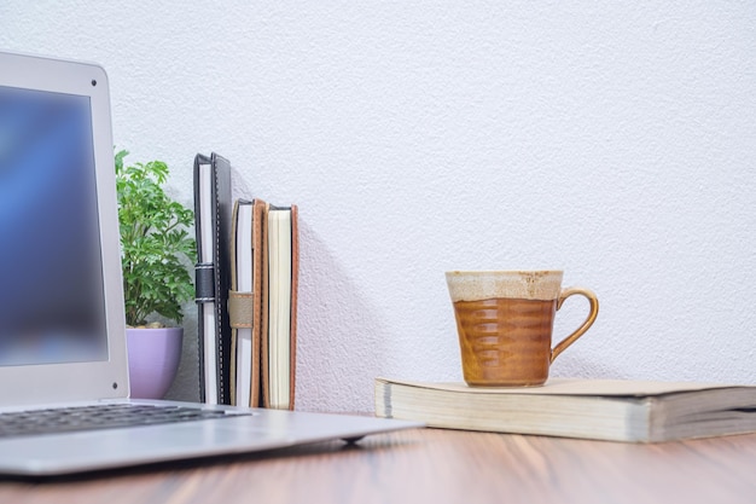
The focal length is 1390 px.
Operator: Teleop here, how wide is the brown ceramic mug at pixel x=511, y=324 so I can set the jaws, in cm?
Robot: 11.1
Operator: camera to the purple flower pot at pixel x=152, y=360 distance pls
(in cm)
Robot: 122.5
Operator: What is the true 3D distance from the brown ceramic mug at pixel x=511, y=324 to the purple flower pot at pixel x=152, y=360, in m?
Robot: 0.339
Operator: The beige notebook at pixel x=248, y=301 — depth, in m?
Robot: 1.177
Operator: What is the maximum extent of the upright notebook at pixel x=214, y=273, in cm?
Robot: 20.9
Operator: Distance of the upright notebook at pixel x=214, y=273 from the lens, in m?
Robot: 1.176
